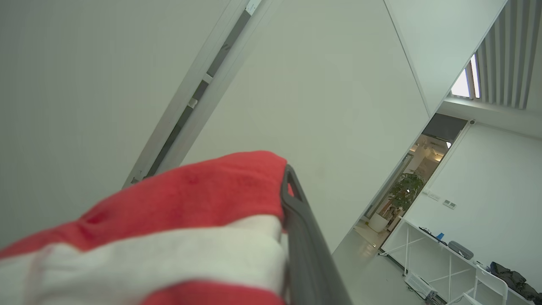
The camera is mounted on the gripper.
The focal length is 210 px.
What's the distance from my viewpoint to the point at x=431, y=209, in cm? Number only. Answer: 295.8
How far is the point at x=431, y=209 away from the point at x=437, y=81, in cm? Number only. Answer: 277.8
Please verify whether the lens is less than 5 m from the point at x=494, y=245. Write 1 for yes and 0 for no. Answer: 1
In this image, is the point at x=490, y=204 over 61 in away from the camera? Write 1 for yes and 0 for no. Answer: 1
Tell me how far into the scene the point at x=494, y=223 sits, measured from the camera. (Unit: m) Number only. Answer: 2.354
